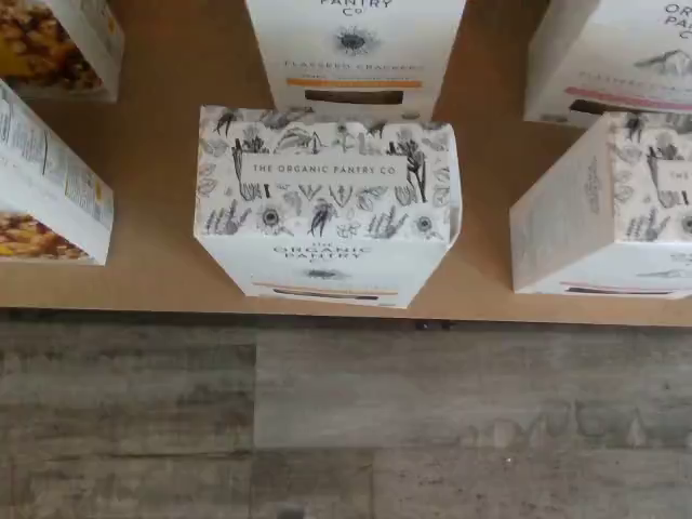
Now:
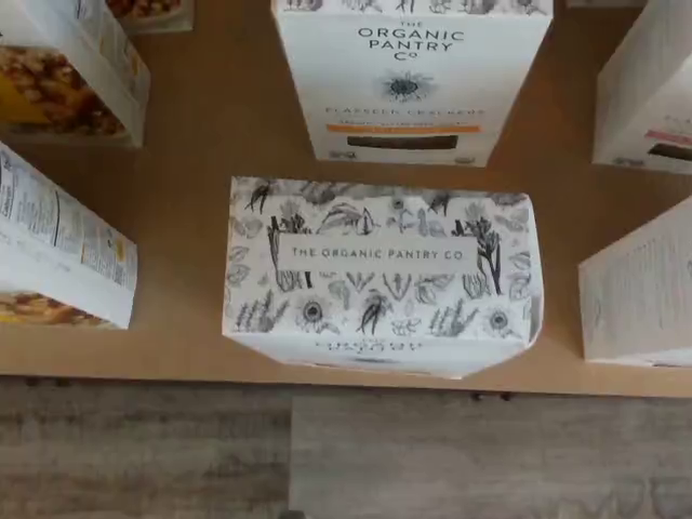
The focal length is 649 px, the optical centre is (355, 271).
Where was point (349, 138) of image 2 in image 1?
[307, 92]
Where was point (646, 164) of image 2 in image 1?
[568, 120]
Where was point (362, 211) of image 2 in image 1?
[312, 134]
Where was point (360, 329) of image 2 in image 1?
[310, 231]
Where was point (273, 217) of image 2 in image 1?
[236, 139]
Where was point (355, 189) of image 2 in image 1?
[306, 117]
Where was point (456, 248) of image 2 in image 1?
[390, 164]
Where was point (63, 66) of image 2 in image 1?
[48, 19]
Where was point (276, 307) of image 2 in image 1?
[239, 214]
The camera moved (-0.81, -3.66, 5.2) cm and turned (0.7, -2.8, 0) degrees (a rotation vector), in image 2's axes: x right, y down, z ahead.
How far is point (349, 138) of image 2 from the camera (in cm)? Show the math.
In image 1: (307, 92)
Lens distortion: small
Without the rotation = (307, 92) rotated by (-0.7, 2.8, 0) degrees = (339, 101)
Shift in y = 101 − 138 = -37 px
Pixels from centre = 101 − 271 = -170 px
Depth = (focal length × move down − pixels from centre × move ahead) / shift = (649 × (-3.66) − (-170) × 5.2) / (-37) = (-2375.34 − (-884)) / (-37) = -1491.34 / (-37) = 40.3 cm
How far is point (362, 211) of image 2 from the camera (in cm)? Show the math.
In image 1: (312, 134)
Lens distortion: small
Without the rotation = (312, 134) rotated by (-0.7, 2.8, 0) degrees = (344, 143)
Shift in y = 143 − 211 = -68 px
Pixels from centre = 143 − 271 = -128 px
Depth = (focal length × move down − pixels from centre × move ahead) / shift = (649 × (-3.66) − (-128) × 5.2) / (-68) = (-2375.34 − (-665.6)) / (-68) = -1709.74 / (-68) = 25.1 cm
